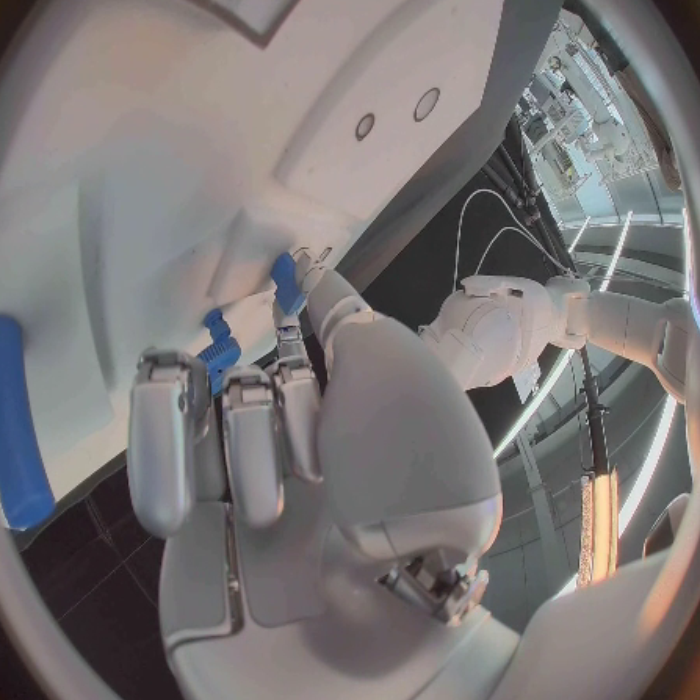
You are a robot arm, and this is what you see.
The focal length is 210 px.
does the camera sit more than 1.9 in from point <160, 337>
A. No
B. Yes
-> B. Yes
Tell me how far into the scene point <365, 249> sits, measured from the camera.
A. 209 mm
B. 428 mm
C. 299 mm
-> C. 299 mm
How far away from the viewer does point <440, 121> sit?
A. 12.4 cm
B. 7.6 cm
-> A. 12.4 cm
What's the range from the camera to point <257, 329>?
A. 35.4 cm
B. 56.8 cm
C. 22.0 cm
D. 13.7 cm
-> C. 22.0 cm
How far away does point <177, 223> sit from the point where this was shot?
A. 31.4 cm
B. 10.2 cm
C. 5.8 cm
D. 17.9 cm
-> C. 5.8 cm
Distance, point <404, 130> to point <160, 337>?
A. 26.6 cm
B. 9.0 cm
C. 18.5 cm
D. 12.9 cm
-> C. 18.5 cm
